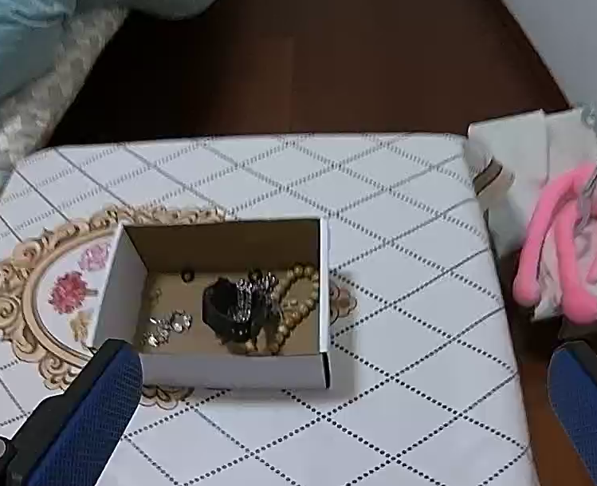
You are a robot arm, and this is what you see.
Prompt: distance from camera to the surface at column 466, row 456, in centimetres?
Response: 33.6 centimetres

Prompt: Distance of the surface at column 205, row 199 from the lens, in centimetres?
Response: 51.6 centimetres

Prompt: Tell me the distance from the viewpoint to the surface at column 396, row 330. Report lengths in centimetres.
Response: 40.7 centimetres

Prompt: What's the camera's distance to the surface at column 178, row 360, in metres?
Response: 0.342 metres

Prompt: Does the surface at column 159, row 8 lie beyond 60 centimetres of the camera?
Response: yes

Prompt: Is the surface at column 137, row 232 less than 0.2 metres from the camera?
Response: no

